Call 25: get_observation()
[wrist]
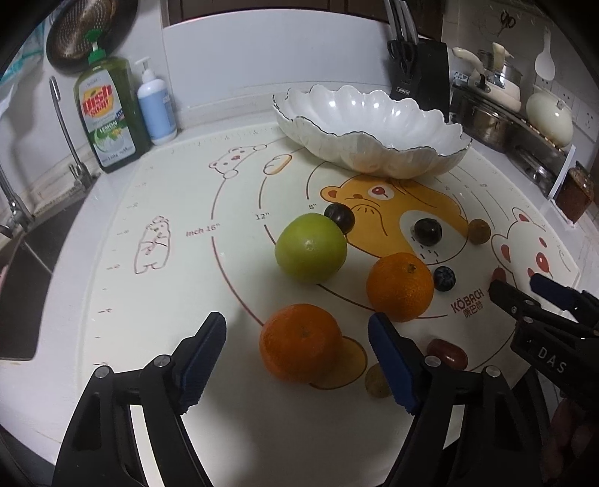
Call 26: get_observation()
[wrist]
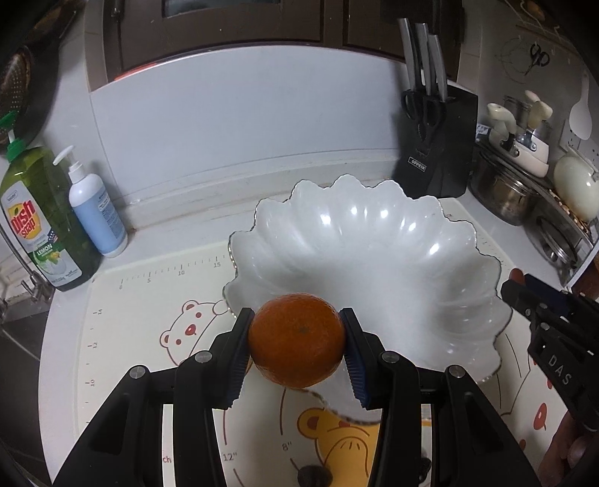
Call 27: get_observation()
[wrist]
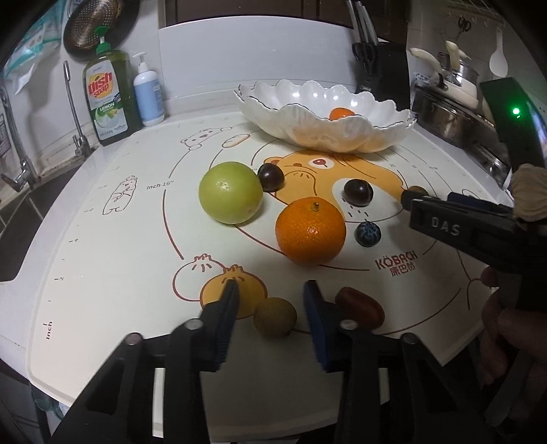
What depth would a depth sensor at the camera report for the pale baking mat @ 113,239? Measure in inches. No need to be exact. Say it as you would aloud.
Six inches
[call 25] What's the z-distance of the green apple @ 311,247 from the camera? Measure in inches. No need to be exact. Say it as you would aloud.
Five inches
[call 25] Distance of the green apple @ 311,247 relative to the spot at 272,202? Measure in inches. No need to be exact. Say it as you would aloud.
Four inches
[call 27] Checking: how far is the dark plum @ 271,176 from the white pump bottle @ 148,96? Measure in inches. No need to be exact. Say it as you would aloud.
Fifteen inches
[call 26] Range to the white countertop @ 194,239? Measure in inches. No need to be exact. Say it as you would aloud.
Twelve inches
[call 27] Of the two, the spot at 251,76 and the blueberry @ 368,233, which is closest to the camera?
The blueberry @ 368,233
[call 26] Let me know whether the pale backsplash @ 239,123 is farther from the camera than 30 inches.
Nope
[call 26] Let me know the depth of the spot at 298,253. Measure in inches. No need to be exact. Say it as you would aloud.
Eleven inches
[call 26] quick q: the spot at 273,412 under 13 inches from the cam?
Yep
